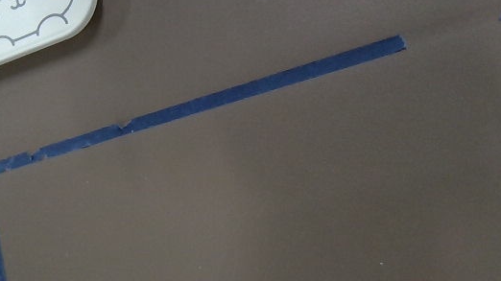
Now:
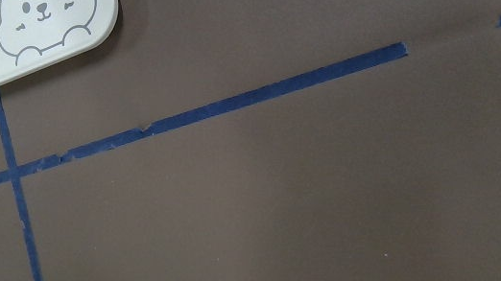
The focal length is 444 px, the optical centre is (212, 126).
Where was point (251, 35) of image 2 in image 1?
[240, 26]
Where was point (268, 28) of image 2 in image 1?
[258, 19]
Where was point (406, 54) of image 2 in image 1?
[404, 47]
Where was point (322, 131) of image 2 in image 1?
[315, 130]
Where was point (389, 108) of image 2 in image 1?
[385, 105]
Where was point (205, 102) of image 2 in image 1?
[189, 97]
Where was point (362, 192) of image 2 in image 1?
[356, 195]
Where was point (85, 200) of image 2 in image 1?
[57, 203]
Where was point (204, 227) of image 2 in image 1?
[186, 233]
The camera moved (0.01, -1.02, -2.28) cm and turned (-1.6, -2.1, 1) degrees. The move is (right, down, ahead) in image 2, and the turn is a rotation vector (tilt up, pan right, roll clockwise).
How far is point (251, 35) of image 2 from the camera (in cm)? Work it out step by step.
Match in image 1: (240, 26)
Lens distortion: small
Corrected for the turn = (240, 26) rotated by (1.6, 2.1, -1) degrees = (255, 12)
Disparity in y = 12 - 35 = -23 px
Pixels from centre = 12 - 126 = -114 px
Depth = (focal length · move down - pixels from centre · move ahead) / disparity = (444 · (-1.02) - (-114) · (-2.28)) / (-23) = (-452.88 - 259.92) / (-23) = -712.8 / (-23) = 31.0 cm
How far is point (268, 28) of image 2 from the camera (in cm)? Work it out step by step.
Match in image 1: (258, 19)
Lens distortion: small
Corrected for the turn = (258, 19) rotated by (1.6, 2.1, -1) degrees = (273, 4)
Disparity in y = 4 - 28 = -24 px
Pixels from centre = 4 - 126 = -122 px
Depth = (focal length · move down - pixels from centre · move ahead) / disparity = (444 · (-1.02) - (-122) · (-2.28)) / (-24) = (-452.88 - 278.16) / (-24) = -731.04 / (-24) = 30.5 cm
